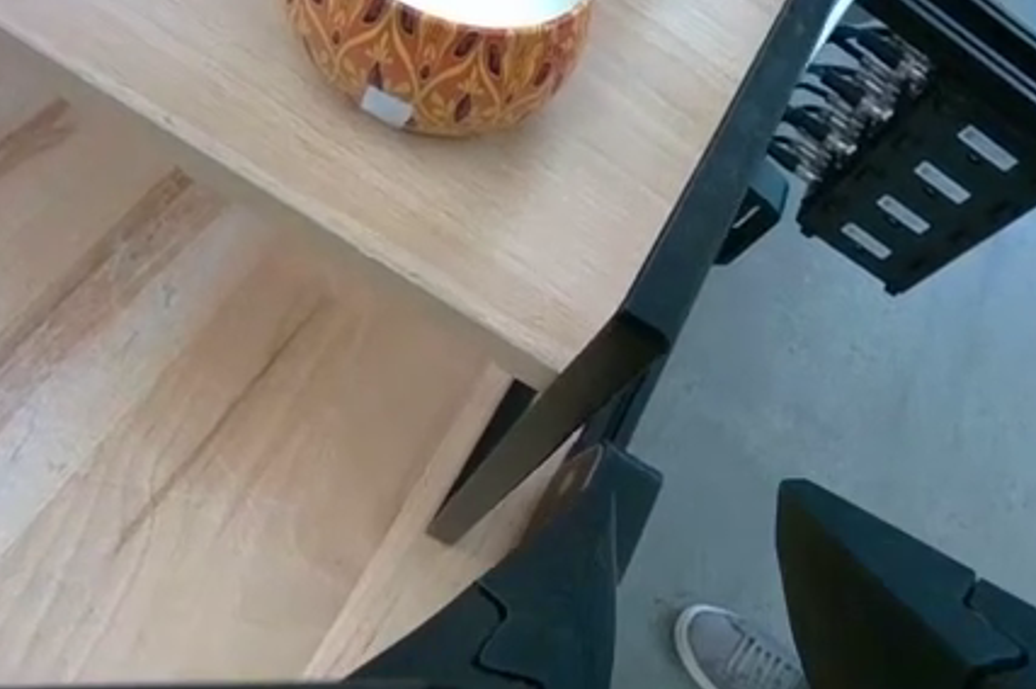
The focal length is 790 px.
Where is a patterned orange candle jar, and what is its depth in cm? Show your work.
Pixel: (437, 23)
Edge pixels: (299, 32), (583, 32)
Size in pixels = 583 - 299 = 284 px
Actual size ~ 5.5 cm
Distance = focal length * actual size / size in pixels = 790 * 5.5 / 284 = 15.3 cm
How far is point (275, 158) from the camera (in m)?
0.159
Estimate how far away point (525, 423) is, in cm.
18.3
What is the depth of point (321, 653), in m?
0.260
